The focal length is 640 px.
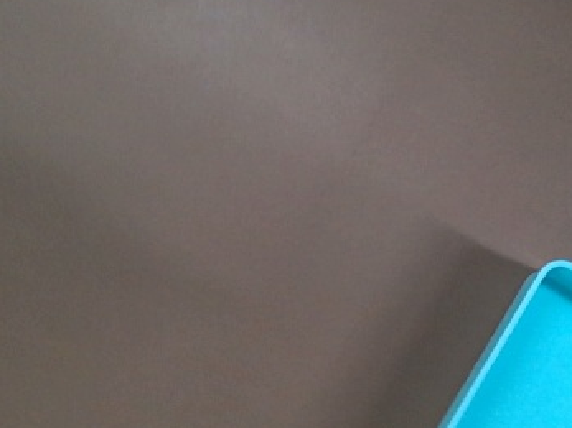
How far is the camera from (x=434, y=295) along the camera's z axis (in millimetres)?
492

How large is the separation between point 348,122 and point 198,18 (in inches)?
6.03

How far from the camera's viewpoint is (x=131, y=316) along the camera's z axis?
55.1 cm

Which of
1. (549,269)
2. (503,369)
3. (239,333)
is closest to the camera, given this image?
(549,269)

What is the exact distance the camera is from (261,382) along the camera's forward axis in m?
0.523

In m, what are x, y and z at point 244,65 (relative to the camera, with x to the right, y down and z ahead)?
(-0.032, -0.121, 0.535)

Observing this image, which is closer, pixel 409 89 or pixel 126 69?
pixel 409 89

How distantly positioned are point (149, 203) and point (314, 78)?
171mm

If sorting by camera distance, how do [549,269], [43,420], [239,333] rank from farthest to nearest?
[43,420], [239,333], [549,269]

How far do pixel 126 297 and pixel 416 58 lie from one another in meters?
0.309

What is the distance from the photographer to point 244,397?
52.6 cm

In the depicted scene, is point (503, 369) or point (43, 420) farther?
point (43, 420)

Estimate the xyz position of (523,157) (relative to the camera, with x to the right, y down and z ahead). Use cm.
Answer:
(18.5, -4.5, 48.0)

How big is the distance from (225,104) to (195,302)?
0.539ft

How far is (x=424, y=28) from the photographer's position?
502mm

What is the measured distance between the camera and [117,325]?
21.79 inches

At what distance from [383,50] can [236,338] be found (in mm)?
262

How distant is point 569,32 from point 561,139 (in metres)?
0.084

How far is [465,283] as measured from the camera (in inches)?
19.16

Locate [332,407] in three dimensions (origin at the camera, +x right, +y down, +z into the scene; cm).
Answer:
(3.8, 15.6, 50.8)

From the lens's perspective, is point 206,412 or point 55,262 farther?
point 55,262

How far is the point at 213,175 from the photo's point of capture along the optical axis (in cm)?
53.8

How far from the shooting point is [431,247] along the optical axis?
49.4 centimetres
